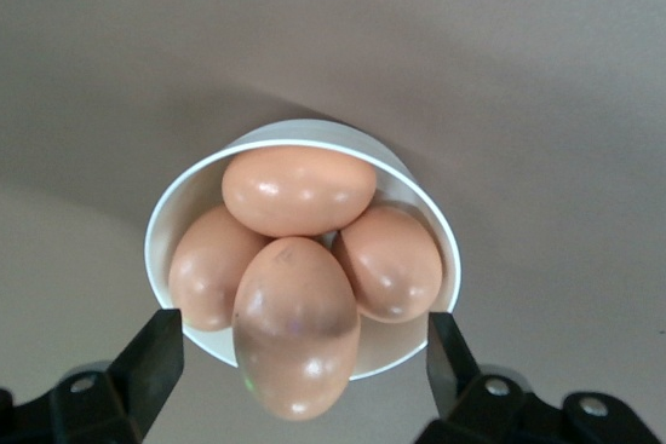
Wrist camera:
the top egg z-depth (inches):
6.0
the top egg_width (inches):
1.7
